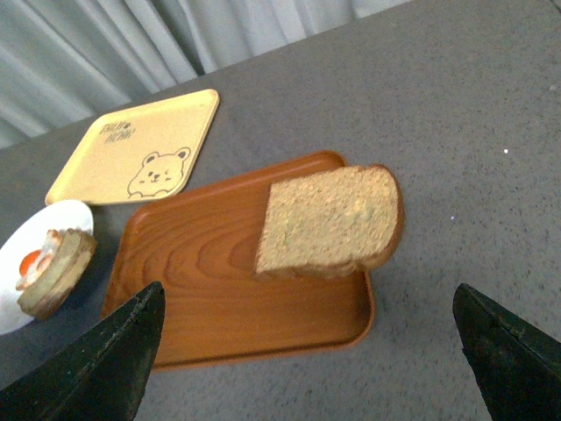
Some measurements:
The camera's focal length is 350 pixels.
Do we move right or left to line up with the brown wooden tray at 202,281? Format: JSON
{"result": "left"}

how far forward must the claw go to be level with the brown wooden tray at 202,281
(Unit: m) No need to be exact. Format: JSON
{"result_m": 0.22}

